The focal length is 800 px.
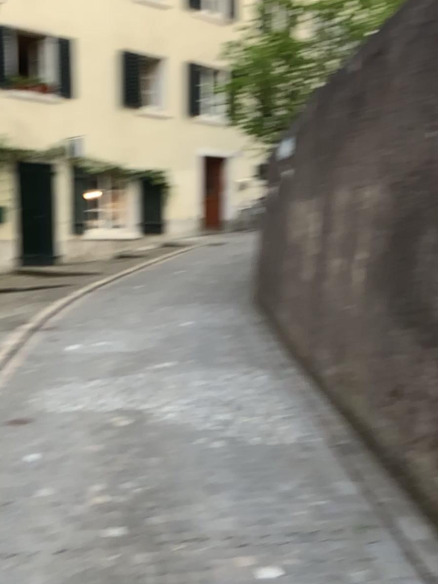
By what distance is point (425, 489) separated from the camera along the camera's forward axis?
359cm

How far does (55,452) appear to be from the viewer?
4.76 m

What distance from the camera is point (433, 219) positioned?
381 cm

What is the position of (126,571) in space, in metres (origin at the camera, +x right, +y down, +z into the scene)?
(-0.38, 1.15, 3.22)

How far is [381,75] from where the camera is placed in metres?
5.01

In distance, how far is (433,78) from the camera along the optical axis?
13.1 feet

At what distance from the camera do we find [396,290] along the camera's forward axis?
14.1 ft

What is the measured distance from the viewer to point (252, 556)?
11.1 ft

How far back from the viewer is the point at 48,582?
3121 millimetres

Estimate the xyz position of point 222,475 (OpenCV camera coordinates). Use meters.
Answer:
(0.02, 1.01, 4.36)

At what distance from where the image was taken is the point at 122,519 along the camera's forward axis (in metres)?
3.76

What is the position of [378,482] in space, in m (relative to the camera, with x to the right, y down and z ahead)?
(0.82, 0.99, 4.13)
